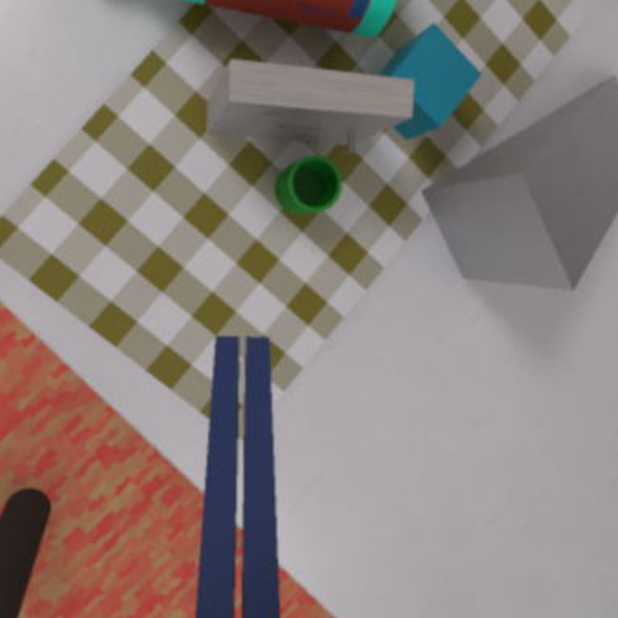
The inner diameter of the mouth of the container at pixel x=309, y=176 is 3 cm.
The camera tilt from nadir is 19°.
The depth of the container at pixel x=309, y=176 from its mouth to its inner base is 3 cm.
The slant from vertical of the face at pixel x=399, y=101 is 90°.
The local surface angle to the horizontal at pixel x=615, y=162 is 29°.
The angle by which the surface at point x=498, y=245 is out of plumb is 0°.
